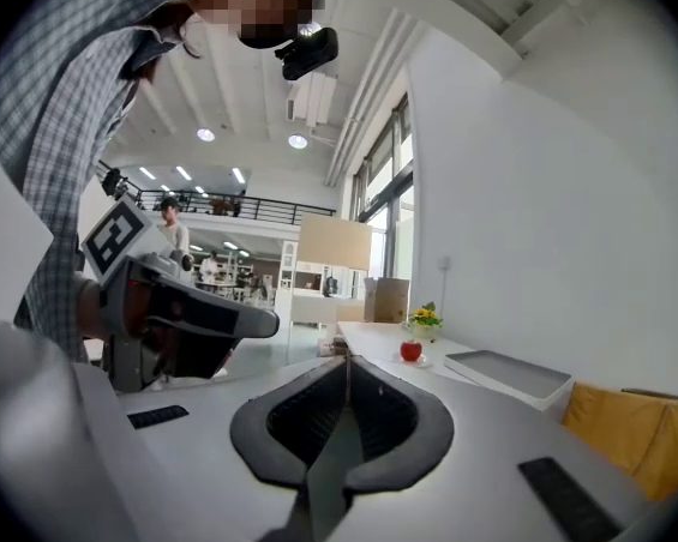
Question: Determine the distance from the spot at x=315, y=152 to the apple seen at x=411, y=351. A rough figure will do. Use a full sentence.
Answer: A string stretched from the spot at x=315, y=152 to the apple seen at x=411, y=351 would measure 6.1 m.

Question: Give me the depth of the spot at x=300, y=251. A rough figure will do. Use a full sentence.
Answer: The distance between the lens and the spot at x=300, y=251 is 2.2 m.

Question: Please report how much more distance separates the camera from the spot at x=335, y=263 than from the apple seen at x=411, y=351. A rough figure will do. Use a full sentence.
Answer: The spot at x=335, y=263 is farther from the camera than the apple seen at x=411, y=351 by 1.7 m.

